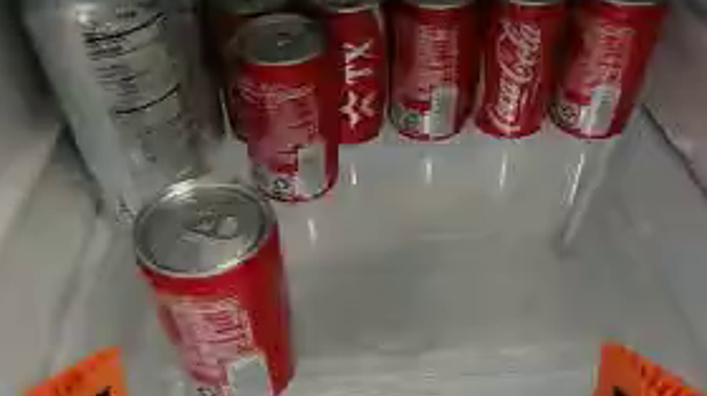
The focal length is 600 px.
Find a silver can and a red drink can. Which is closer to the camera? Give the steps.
Silver can: pixel (94, 1), depth ~ 26.0 cm
Red drink can: pixel (526, 16), depth ~ 35.9 cm
Comparison: 26.0 < 35.9
Closer: silver can
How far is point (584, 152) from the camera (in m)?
0.48
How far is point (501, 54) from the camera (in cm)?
38.1
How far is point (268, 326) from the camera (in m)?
0.25
